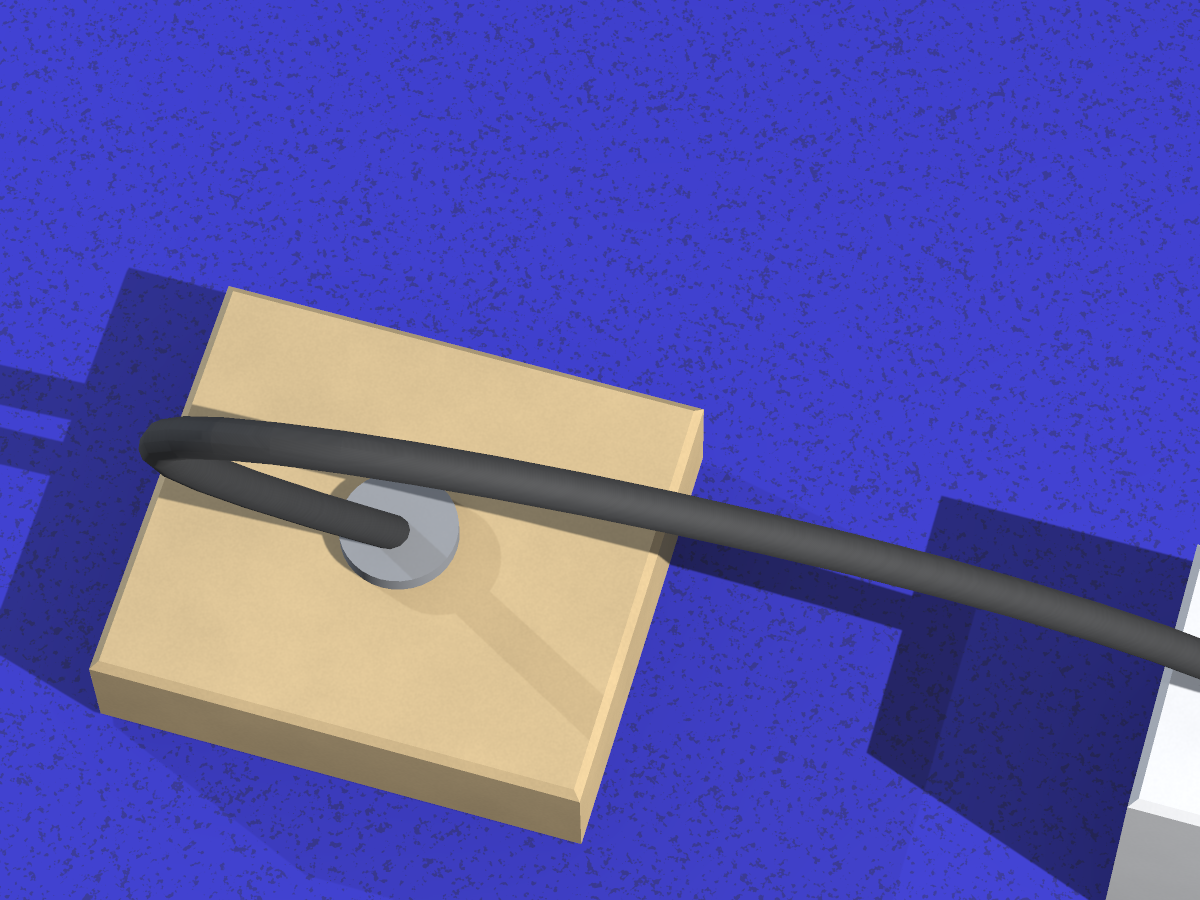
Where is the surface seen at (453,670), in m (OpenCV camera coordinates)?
(-0.035, 0.053, 1.209)

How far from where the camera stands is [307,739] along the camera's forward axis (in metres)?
1.21

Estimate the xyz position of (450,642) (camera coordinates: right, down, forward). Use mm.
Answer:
(-36, 46, 1213)

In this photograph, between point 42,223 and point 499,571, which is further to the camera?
point 42,223

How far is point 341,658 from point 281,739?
26 millimetres

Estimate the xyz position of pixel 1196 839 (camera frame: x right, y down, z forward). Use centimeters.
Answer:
(13.7, 9.0, 115.9)

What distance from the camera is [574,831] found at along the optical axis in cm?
121.6

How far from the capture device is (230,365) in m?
1.25

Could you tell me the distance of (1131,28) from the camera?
1.32 meters

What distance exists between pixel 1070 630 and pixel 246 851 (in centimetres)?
23.8

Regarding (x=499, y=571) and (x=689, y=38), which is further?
(x=689, y=38)

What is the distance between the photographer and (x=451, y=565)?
122.1cm

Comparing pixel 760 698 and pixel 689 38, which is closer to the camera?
pixel 760 698

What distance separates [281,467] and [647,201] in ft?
0.43

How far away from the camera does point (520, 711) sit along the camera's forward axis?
1.21 meters

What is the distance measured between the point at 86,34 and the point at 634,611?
9.11 inches

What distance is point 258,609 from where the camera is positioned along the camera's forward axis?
1.22 metres

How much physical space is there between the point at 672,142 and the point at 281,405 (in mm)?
136

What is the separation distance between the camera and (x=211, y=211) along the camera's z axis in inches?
51.16

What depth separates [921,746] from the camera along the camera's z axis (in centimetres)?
123.4
